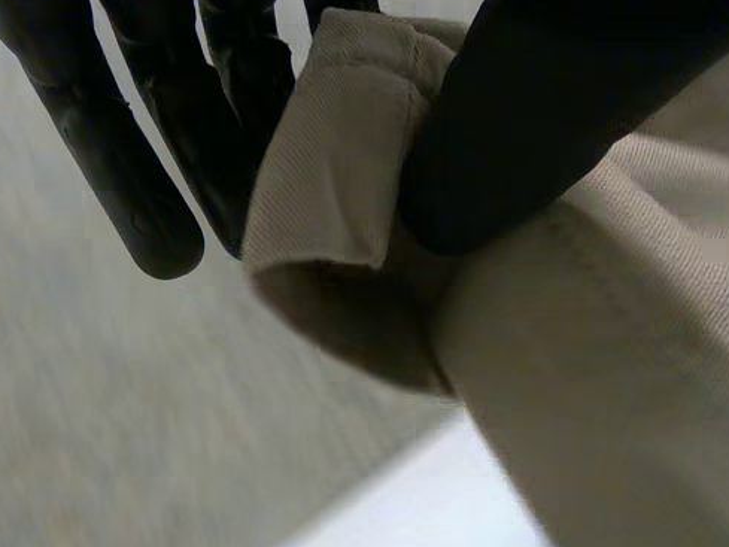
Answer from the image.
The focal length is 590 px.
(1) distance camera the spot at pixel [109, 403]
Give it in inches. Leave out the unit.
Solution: 23.8
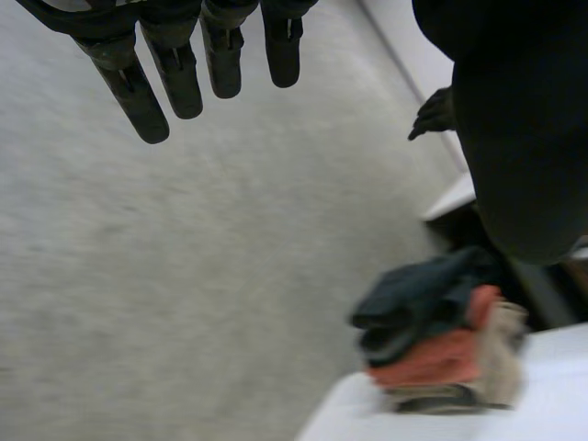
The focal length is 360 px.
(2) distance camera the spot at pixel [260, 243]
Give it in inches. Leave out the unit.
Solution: 36.7
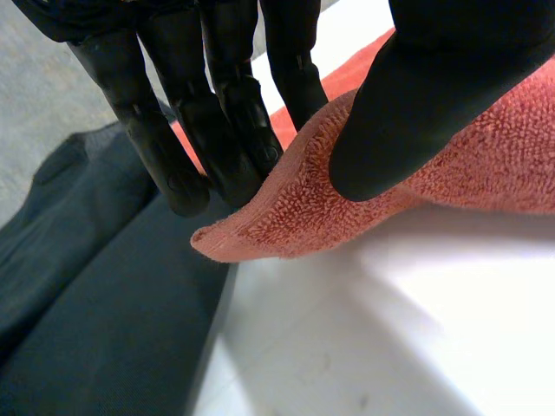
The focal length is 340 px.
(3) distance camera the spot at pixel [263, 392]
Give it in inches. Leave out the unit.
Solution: 6.5
